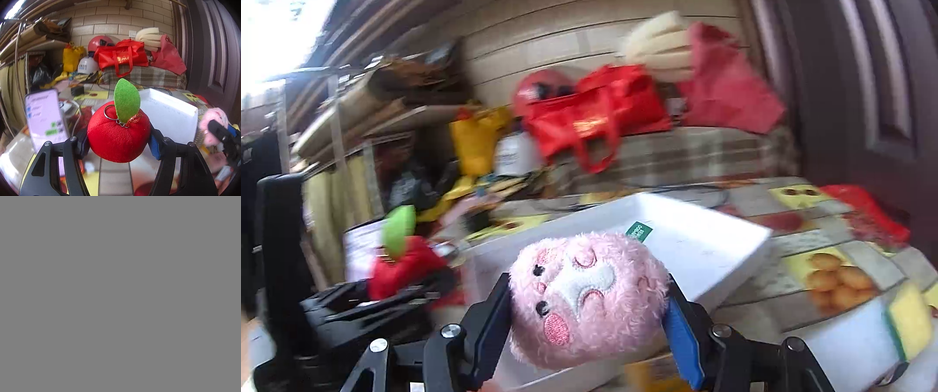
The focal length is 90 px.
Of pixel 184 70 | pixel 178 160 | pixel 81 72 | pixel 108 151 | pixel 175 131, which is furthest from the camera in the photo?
pixel 81 72

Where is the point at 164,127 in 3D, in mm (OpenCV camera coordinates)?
(130, 82, 235)

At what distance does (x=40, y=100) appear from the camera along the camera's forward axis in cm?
11.5

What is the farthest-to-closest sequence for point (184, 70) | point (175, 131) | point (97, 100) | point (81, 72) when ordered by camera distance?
point (81, 72)
point (184, 70)
point (97, 100)
point (175, 131)

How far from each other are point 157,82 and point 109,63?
15.56 inches

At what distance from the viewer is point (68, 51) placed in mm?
616

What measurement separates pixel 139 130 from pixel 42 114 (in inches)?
5.78

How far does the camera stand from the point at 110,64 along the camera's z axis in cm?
61.8

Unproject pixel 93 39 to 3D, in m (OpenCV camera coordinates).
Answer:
(-0.225, -0.510, 0.668)

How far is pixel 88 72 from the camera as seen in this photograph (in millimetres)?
730

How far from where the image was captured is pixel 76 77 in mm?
710

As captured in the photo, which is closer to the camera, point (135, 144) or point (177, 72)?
point (135, 144)

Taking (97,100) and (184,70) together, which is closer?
(97,100)

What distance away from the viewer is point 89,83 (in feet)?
2.328

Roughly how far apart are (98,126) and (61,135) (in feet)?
0.300

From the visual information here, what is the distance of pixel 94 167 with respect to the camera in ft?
0.424

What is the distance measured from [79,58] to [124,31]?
0.559m

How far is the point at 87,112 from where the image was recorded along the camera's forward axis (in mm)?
292

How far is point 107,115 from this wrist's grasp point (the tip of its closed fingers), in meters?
0.051

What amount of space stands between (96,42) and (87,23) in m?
0.414

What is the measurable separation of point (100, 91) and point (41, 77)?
0.633 m

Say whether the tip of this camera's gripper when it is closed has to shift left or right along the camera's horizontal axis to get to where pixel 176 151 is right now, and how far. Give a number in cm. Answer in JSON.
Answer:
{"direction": "right", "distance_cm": 4.7}

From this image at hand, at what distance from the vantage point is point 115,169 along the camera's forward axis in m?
0.129

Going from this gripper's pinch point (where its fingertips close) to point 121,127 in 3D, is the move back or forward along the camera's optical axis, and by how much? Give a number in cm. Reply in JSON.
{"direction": "back", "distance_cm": 5.4}

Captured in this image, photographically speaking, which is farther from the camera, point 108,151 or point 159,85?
point 159,85

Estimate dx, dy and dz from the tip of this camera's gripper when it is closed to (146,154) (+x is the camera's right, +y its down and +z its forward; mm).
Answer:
(57, 79, 28)

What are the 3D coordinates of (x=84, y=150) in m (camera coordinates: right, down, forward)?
(-0.030, 0.044, 0.066)
